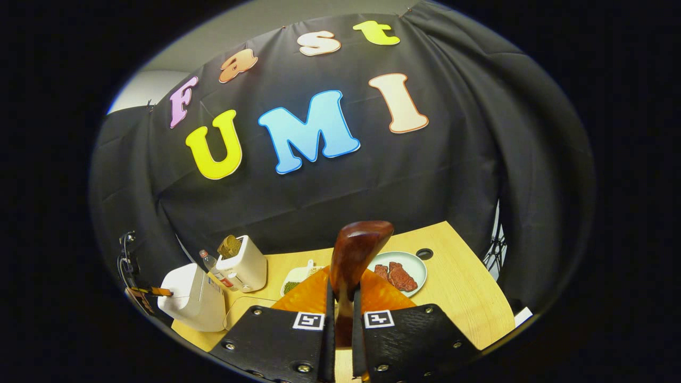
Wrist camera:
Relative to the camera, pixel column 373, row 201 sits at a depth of 687mm.
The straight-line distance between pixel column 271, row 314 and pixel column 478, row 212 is 816mm.
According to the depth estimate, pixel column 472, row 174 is 552mm from the camera.
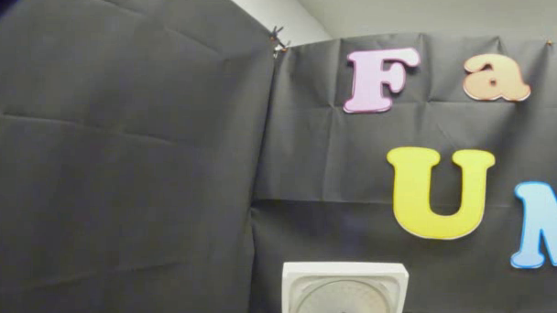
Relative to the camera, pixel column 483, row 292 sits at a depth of 638mm.
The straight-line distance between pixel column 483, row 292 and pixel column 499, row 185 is 400mm.
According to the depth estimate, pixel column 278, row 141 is 1241mm from the camera.
